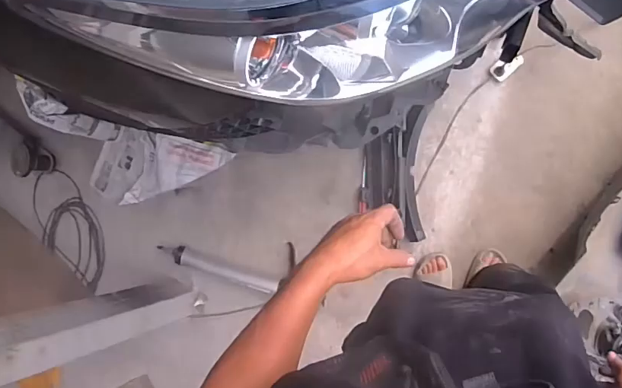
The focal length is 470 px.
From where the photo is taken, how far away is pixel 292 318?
1.584ft

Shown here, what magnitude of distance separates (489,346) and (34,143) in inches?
68.18

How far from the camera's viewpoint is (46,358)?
0.820 meters

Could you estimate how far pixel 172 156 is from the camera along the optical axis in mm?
1522

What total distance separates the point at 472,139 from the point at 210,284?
0.995 m

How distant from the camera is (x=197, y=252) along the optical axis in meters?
1.546

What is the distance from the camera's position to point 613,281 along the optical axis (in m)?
1.207

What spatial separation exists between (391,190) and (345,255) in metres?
0.912

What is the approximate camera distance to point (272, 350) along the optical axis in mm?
463

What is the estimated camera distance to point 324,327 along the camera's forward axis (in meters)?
1.543

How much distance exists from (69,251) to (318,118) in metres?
1.310

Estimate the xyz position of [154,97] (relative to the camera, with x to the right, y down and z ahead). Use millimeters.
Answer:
(-209, -123, 580)

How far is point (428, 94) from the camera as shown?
1025mm

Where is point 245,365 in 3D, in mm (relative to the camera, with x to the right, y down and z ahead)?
(-71, 175, 453)

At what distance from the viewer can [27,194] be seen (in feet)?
5.653

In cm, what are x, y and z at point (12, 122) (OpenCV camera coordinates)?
(-120.3, -24.9, 155.8)
